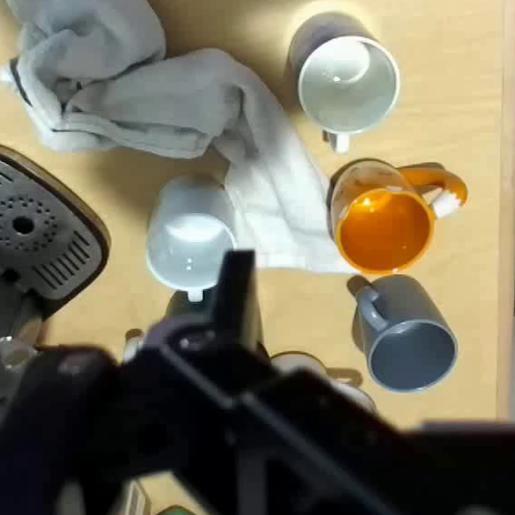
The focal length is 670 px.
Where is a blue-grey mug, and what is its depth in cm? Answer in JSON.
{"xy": [410, 348], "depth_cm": 70.4}
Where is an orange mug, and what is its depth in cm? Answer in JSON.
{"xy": [385, 234], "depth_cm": 61.7}
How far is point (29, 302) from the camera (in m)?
0.64
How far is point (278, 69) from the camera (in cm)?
59.3
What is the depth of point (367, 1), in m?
0.58
